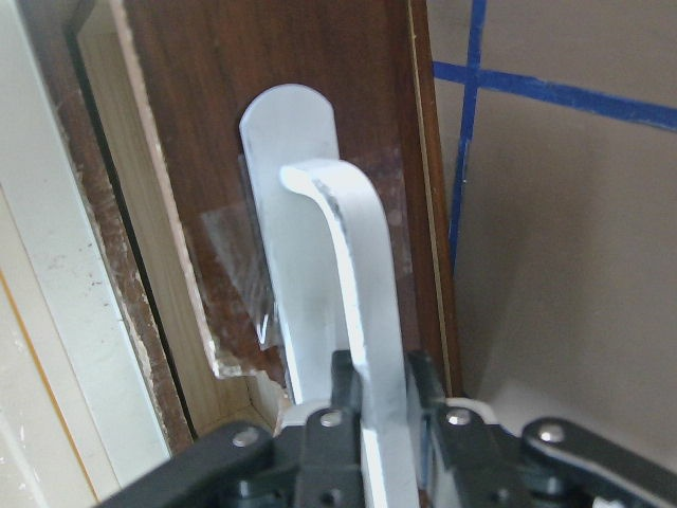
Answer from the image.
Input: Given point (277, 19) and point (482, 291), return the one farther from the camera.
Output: Point (482, 291)
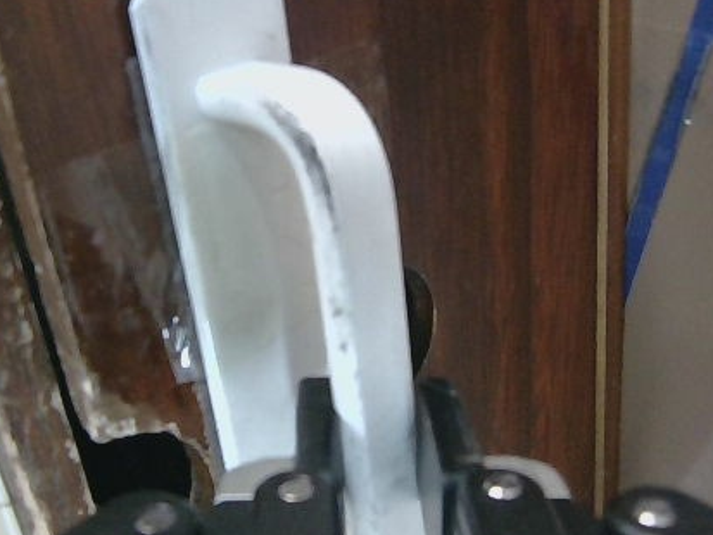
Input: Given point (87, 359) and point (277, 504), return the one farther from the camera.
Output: Point (87, 359)
